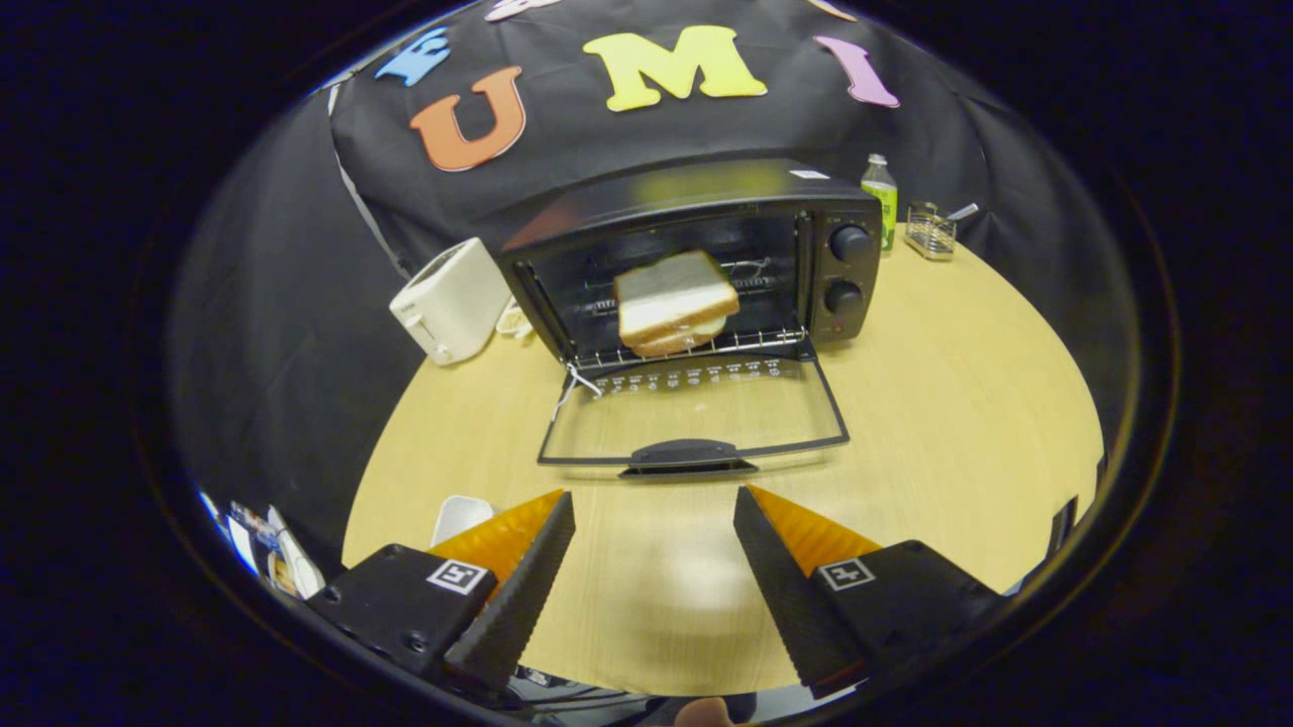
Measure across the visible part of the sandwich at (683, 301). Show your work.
Actual size ≈ 10.9 cm
Endpoints: (618, 324), (733, 285)
Size in pixels = √((733 - 618)² + (324 - 285)²) = 121 px
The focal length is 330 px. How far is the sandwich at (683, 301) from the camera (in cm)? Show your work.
Depth = focal length · actual size / size in pixels = 330 · 10.9 / 121 = 29.7 cm
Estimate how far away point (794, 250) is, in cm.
24.3
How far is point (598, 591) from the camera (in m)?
0.193
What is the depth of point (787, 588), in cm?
7.2
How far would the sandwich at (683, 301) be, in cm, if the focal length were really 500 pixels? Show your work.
Depth = focal length · actual size / size in pixels = 500 · 10.9 / 121 = 45.0 cm
